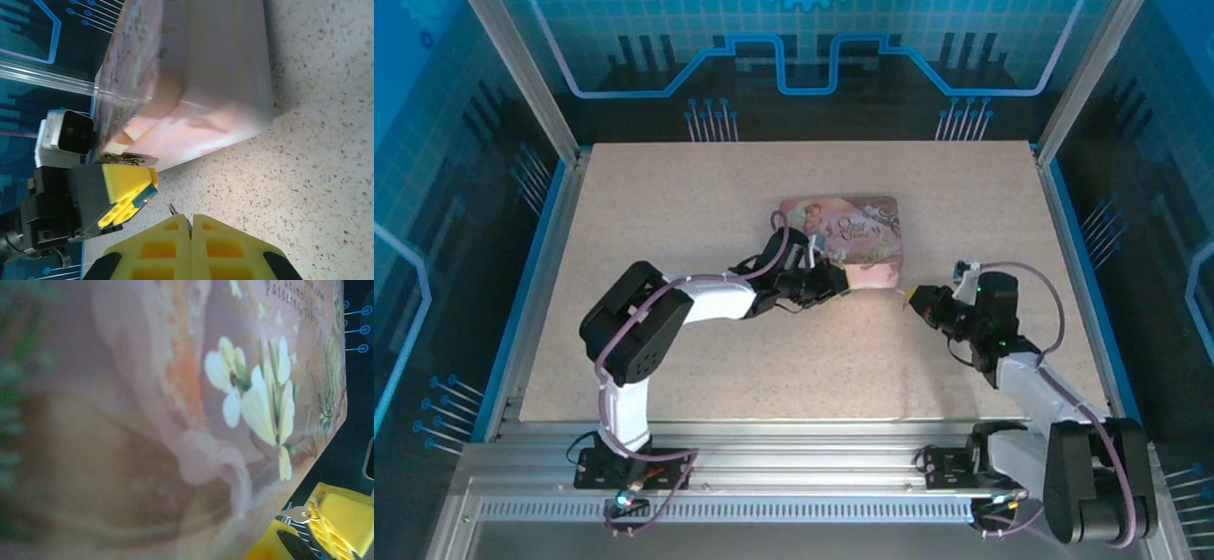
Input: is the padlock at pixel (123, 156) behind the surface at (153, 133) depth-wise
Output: Yes
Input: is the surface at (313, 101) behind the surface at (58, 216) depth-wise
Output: No
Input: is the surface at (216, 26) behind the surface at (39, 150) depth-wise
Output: No
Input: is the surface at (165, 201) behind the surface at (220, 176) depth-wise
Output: Yes
